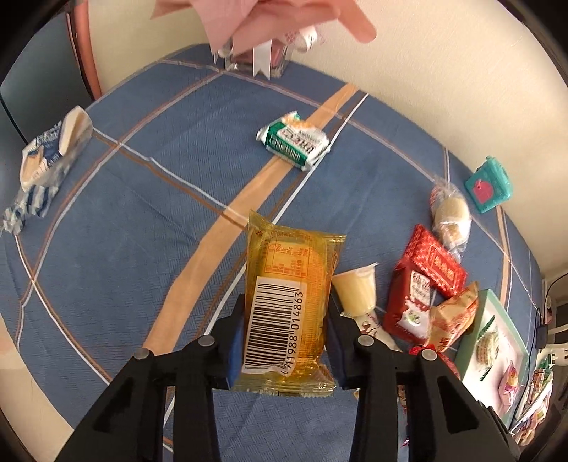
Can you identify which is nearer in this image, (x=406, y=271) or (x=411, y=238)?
(x=406, y=271)

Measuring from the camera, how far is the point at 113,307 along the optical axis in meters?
0.146

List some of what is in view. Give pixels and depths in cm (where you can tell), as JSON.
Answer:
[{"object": "green-white pack", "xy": [294, 141], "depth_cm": 21.1}, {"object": "yellow snack packet", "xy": [289, 295], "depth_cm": 10.0}, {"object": "blue-white packet", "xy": [46, 156]}]

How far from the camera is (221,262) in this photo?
18.0cm

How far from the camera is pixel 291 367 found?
0.088m

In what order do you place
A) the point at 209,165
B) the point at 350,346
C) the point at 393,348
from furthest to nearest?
the point at 209,165 → the point at 393,348 → the point at 350,346

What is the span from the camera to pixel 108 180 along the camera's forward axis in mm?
186

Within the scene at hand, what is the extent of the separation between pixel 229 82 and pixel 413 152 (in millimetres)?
320

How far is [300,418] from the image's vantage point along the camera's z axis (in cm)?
14.3

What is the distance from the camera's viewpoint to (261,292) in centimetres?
10.1

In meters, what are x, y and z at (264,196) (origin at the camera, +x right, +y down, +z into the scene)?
(-0.018, -0.046, 0.209)

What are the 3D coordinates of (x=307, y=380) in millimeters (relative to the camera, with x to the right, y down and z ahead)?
(12, 67, 93)

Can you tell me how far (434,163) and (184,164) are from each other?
380 mm

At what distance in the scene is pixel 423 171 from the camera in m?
0.273

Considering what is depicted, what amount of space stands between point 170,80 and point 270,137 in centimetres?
26.3

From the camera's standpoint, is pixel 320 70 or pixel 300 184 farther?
pixel 320 70

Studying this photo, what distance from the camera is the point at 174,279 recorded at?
16.7cm

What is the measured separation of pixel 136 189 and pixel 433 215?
0.356 meters
